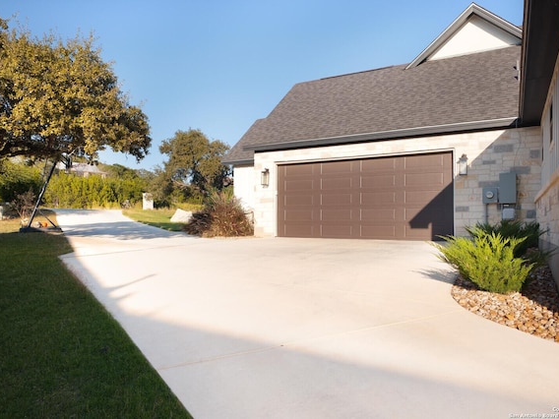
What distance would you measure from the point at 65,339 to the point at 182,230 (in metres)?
12.5

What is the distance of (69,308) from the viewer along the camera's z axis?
4.72 metres

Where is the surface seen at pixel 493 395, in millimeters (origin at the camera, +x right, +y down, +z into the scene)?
(1340, 1167, 2545)

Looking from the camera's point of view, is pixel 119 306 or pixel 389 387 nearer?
pixel 389 387

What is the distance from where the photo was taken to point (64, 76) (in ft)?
29.0

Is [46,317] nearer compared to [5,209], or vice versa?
[46,317]

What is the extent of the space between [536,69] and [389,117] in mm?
6153

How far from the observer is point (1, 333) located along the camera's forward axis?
12.7ft

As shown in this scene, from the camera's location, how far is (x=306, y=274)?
21.4ft

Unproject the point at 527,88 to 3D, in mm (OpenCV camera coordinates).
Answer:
(4548, -2233, 7472)

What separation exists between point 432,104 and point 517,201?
375 cm

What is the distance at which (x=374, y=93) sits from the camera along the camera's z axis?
563 inches

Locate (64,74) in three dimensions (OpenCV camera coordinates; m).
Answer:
(-4.69, -2.95, 8.87)

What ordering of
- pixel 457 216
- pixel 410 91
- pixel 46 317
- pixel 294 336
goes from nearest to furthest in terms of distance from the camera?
pixel 294 336
pixel 46 317
pixel 457 216
pixel 410 91

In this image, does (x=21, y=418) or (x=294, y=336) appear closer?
(x=21, y=418)

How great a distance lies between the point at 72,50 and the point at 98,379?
9001 mm

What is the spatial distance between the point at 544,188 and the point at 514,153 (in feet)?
15.0

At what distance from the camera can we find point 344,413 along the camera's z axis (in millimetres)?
2369

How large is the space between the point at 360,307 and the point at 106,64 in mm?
8653

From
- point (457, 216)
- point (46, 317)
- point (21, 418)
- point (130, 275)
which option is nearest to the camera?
point (21, 418)

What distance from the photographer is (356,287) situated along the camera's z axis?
558cm

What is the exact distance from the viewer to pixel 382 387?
2.70m

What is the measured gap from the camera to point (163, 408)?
243 cm
